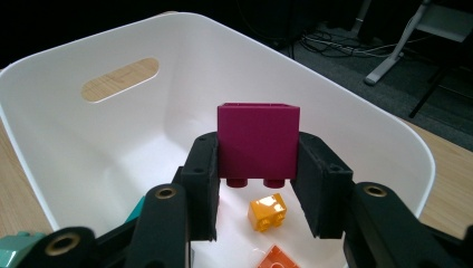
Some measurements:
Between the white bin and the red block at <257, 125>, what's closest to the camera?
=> the red block
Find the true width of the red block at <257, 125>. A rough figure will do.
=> 3 cm
